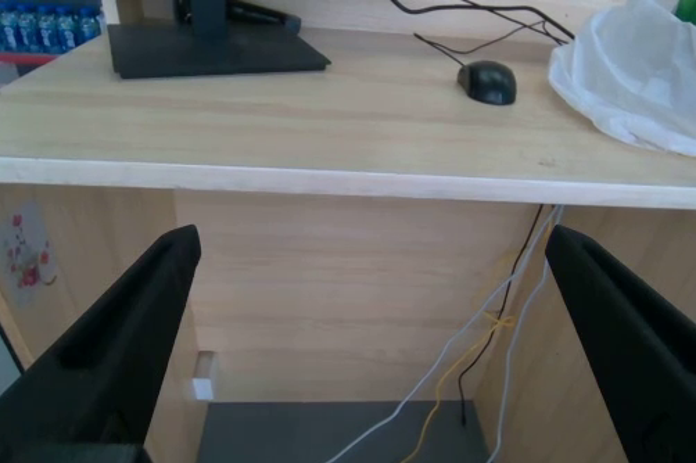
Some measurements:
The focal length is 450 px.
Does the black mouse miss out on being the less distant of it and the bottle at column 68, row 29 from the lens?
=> no
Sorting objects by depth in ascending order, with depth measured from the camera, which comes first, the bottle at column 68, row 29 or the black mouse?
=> the black mouse
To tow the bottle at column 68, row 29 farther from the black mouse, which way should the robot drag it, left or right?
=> left
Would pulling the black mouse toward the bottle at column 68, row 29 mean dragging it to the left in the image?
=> yes
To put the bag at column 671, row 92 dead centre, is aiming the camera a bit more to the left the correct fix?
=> no
